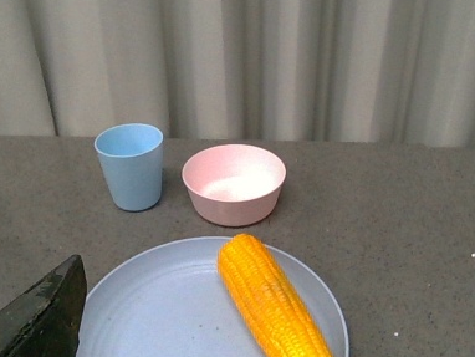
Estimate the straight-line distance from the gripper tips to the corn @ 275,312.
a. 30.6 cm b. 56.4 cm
a. 30.6 cm
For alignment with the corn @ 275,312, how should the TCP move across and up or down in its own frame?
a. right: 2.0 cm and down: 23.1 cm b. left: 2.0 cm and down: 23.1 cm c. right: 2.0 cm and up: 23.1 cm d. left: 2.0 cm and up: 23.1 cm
a. right: 2.0 cm and down: 23.1 cm
